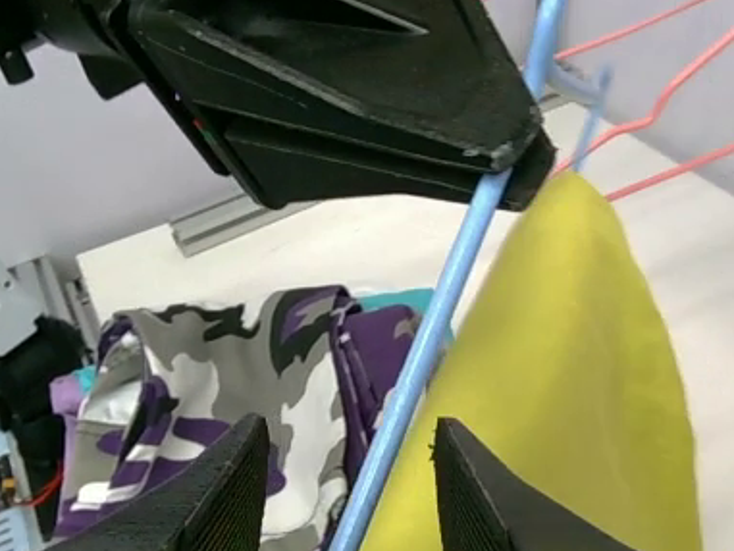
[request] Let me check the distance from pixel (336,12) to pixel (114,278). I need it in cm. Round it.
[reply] 77
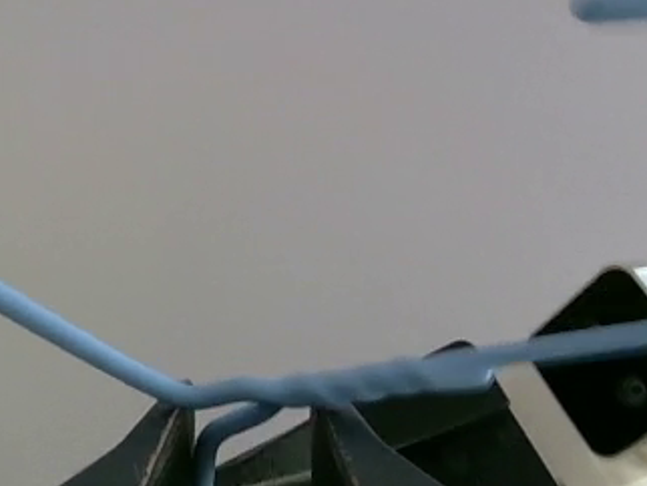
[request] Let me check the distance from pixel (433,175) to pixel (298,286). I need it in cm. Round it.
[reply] 12
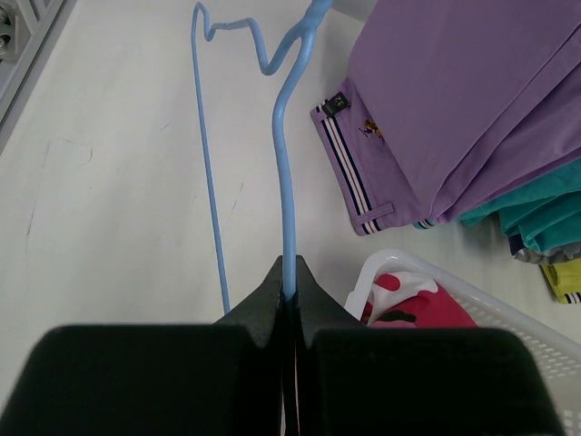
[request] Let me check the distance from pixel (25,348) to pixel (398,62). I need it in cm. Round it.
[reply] 45
